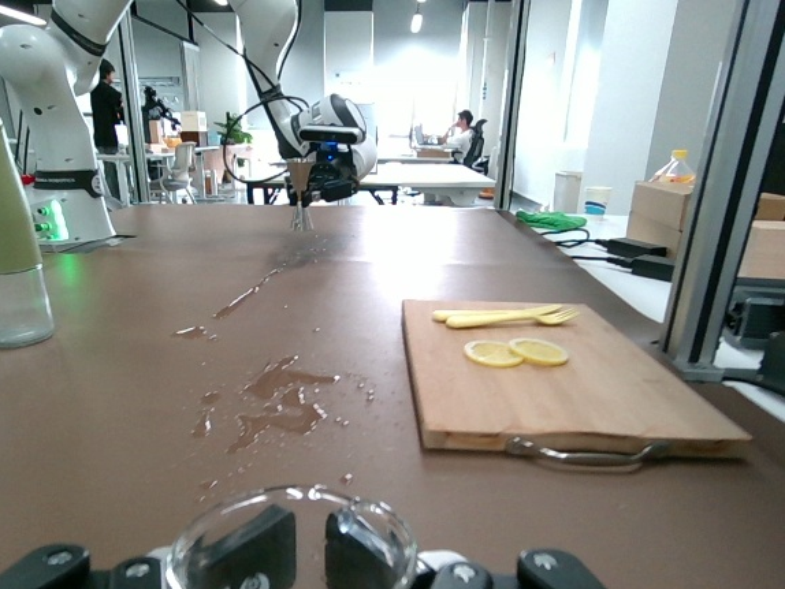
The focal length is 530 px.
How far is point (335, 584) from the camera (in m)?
0.126
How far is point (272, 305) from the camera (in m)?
0.726
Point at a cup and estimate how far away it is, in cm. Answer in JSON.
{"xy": [285, 570], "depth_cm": 13.1}
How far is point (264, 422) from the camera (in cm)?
43.2
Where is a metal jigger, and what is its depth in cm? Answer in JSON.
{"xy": [300, 167], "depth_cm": 103.3}
